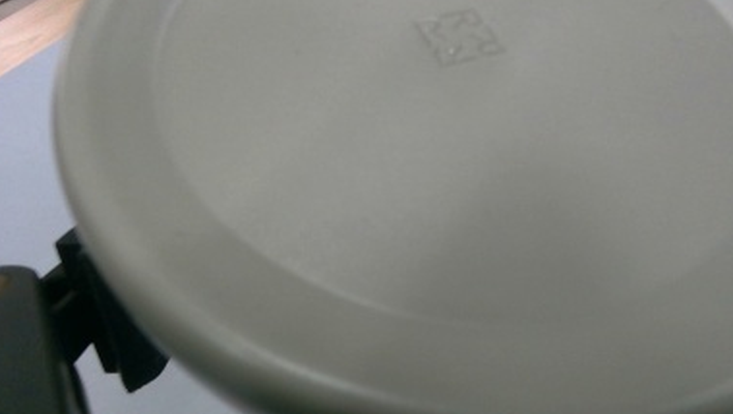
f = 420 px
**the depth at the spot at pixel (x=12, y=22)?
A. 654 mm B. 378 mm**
B.

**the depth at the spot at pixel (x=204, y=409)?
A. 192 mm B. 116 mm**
A.

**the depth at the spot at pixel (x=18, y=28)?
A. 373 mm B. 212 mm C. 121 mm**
A.

